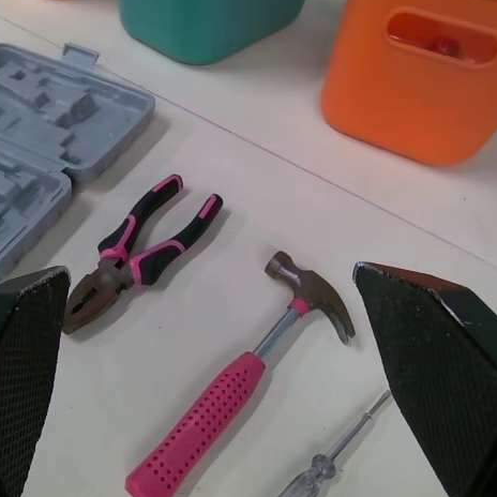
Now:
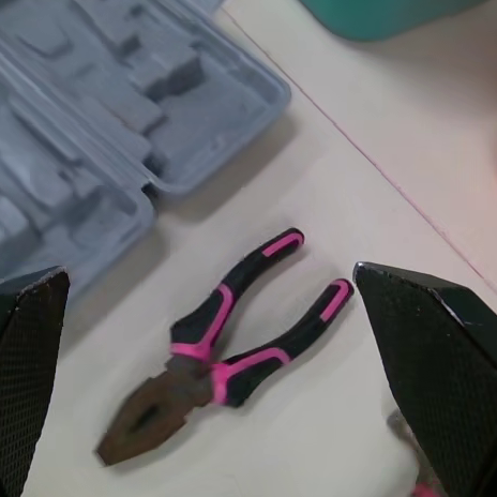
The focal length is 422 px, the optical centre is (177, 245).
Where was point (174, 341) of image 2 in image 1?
[100, 251]
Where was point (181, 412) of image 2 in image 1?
[111, 289]
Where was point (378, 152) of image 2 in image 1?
[232, 124]
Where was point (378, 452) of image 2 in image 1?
[261, 291]
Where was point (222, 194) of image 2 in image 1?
[122, 170]
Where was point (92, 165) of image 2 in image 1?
[26, 166]
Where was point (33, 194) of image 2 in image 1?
out of view
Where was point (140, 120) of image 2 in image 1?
[57, 140]
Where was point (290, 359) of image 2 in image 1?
[185, 247]
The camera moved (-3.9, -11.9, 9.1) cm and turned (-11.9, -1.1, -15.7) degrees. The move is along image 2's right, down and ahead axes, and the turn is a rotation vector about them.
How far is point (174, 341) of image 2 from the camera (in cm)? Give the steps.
Same point in image 1: (100, 251)
Lens distortion: small
With the camera's turn undone = (100, 251) rotated by (11.9, 1.1, 15.7) degrees = (120, 143)
Shift in y = 143 - 341 = -198 px
Pixels from centre = 143 - 245 = -102 px
Depth = (focal length * move down - pixels from centre * move ahead) / shift = (422 * (-11.9) - (-102) * 9.1) / (-198) = (-5021.8 - (-928.2)) / (-198) = -4093.6 / (-198) = 20.7 cm
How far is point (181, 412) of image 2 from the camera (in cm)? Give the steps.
Same point in image 1: (111, 289)
Lens distortion: small
With the camera's turn undone = (111, 289) rotated by (11.9, 1.1, 15.7) degrees = (121, 184)
Shift in y = 184 - 412 = -228 px
Pixels from centre = 184 - 245 = -61 px
Depth = (focal length * move down - pixels from centre * move ahead) / shift = (422 * (-11.9) - (-61) * 9.1) / (-228) = (-5021.8 - (-555.1)) / (-228) = -4466.7 / (-228) = 19.6 cm
